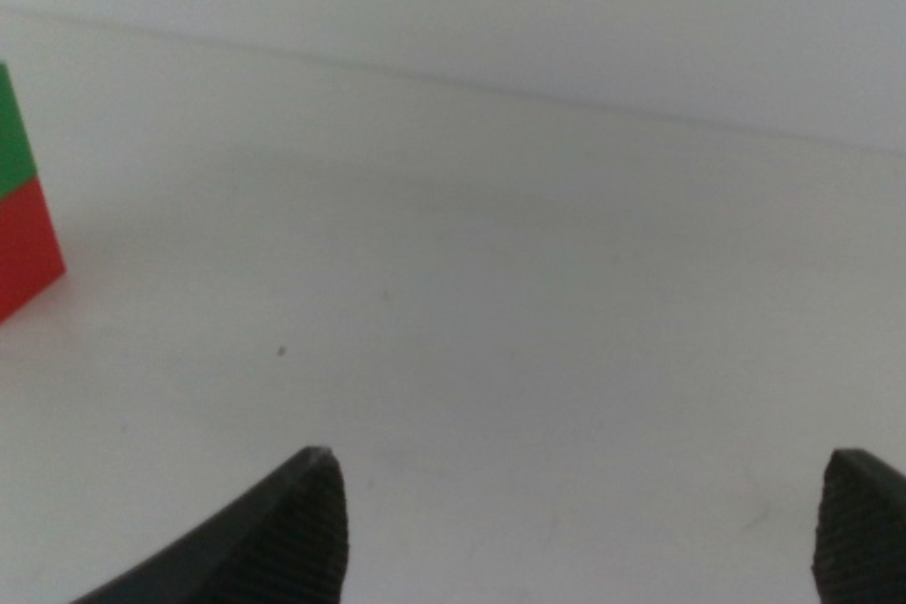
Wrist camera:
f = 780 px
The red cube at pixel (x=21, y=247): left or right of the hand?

left

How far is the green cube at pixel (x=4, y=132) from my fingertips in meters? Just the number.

0.327

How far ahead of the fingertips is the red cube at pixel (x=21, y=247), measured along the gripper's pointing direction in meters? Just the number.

0.237

